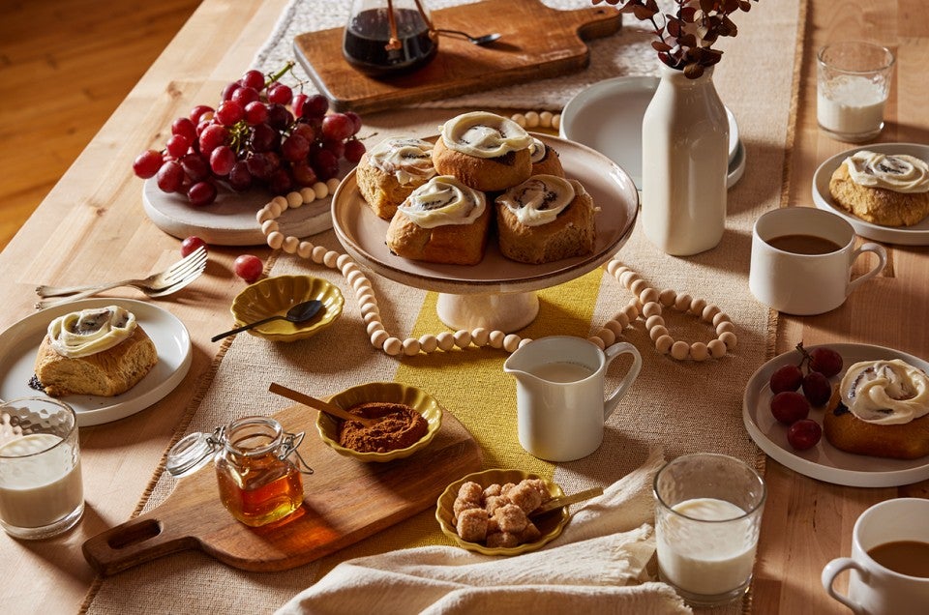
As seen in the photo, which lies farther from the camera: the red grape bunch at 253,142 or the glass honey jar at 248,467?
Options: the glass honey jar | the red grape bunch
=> the red grape bunch
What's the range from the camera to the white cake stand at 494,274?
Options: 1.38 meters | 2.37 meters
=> 1.38 meters
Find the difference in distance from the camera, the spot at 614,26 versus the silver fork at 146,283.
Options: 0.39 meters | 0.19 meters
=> 0.39 meters
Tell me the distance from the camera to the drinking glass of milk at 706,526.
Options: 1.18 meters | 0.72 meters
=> 1.18 meters
